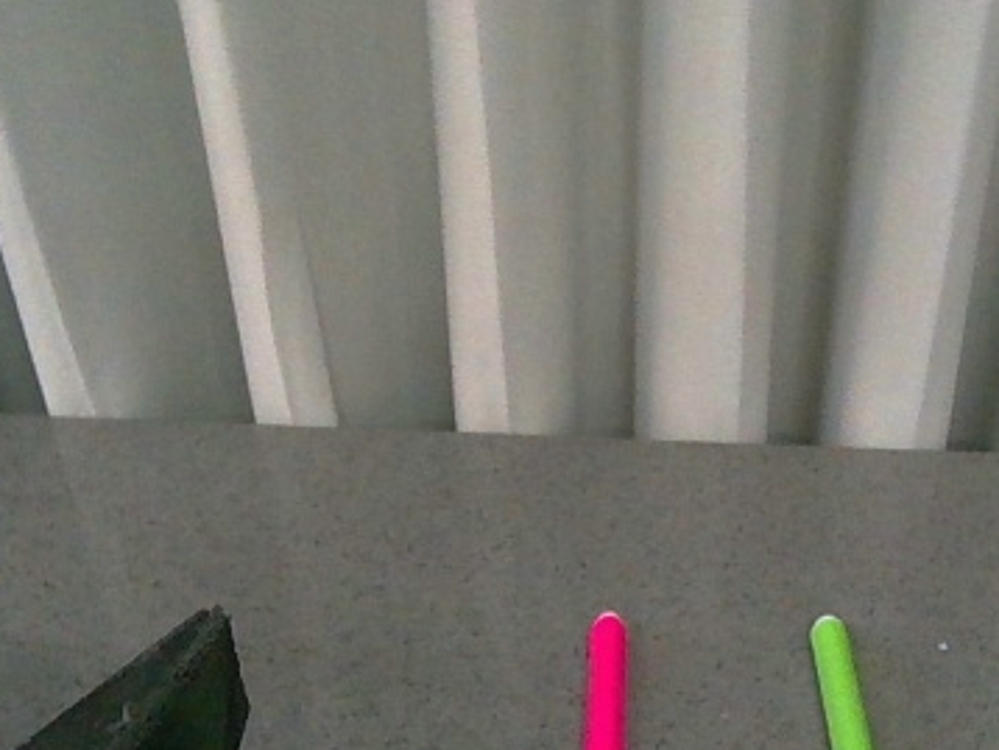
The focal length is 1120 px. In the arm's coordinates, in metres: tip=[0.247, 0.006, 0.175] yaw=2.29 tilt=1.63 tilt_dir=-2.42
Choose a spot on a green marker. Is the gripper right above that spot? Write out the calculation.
Green marker: pixel (849, 734)
Spot straight below the gripper: below the picture
Gap right in the picture: about 0.086 m
Gap up in the picture: about 0.245 m
Picture right, in the arm's axes = (cos(yaw), sin(yaw)) = (cos(2.29), sin(2.29)) = (-0.659, 0.752)
Picture up, in the arm's axes = (-sin(yaw), cos(yaw)) = (-0.752, -0.659)
Move = gap right * picture right + gap up * picture up = 0.086 * (-0.659, 0.752) + 0.245 * (-0.752, -0.659) = (-0.241, -0.097) m
Goal = tip + move = (0.247, 0.006) + (-0.241, -0.097) = (0.006, -0.091) m
Length of the move = sqrt((-0.241)^2 + (-0.097)^2) = 0.260 m
Lined up (within 0.02 m)? 0.260 >= 0.02, so no
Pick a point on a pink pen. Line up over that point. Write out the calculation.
Pink pen: pixel (606, 642)
Spot straight below the gripper: below the picture
Gap right in the picture: about -0.008 m
Gap up in the picture: about 0.298 m
Picture right, in the arm's axes = (cos(yaw), sin(yaw)) = (cos(2.29), sin(2.29)) = (-0.659, 0.752)
Picture up, in the arm's axes = (-sin(yaw), cos(yaw)) = (-0.752, -0.659)
Move = gap right * picture right + gap up * picture up = -0.008 * (-0.659, 0.752) + 0.298 * (-0.752, -0.659) = (-0.219, -0.202) m
Goal = tip + move = (0.247, 0.006) + (-0.219, -0.202) = (0.028, -0.196) m
Length of the move = sqrt((-0.219)^2 + (-0.202)^2) = 0.298 m
Lined up before the move (within 0.02 m)? 0.298 >= 0.02, so no
